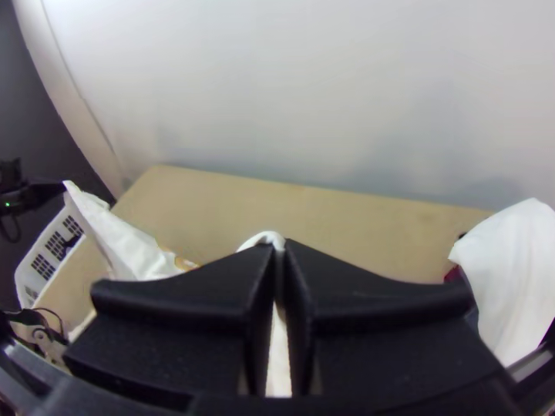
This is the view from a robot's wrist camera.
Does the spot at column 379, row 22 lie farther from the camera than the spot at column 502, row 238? Yes.
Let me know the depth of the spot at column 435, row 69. Close to 0.342m.
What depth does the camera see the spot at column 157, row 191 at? The spot at column 157, row 191 sits about 0.776m away.
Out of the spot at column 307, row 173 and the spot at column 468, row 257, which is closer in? Looks like the spot at column 468, row 257.
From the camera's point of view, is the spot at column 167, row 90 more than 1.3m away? No.
